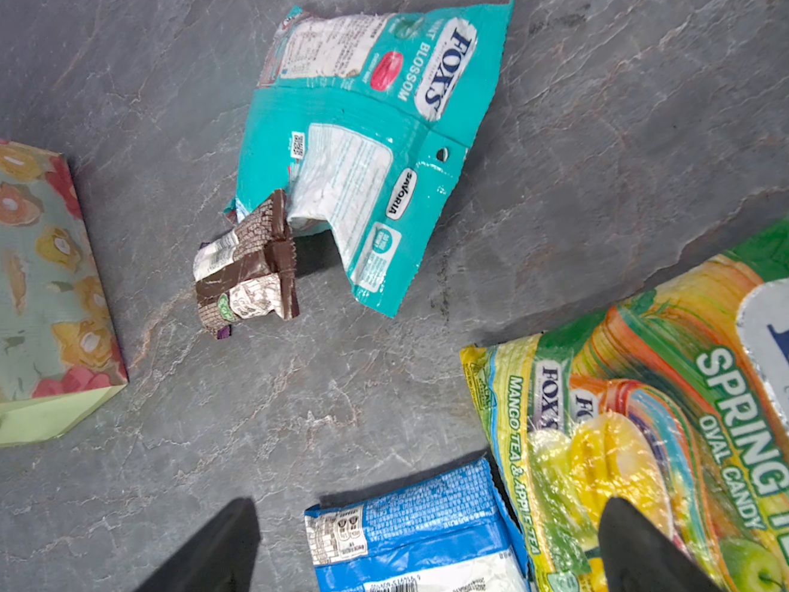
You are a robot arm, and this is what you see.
If a lamp at the camera lit two equally pale objects, which would get more light, the blue packet at (413, 558) or the yellow-green packet at (748, 417)?

the yellow-green packet

If your gaze crosses the photo side to side and lands on the blue packet at (413, 558) later than the yellow-green packet at (748, 417), which edge is it heading toward, left or right?

left

If the image is given a quarter turn clockwise, would the yellow-green packet at (748, 417) end up below or above the blue packet at (413, 558)?

below

Moving straight from the camera at a steady speed, which of the blue packet at (413, 558) or the yellow-green packet at (748, 417) would be reached later?

the blue packet

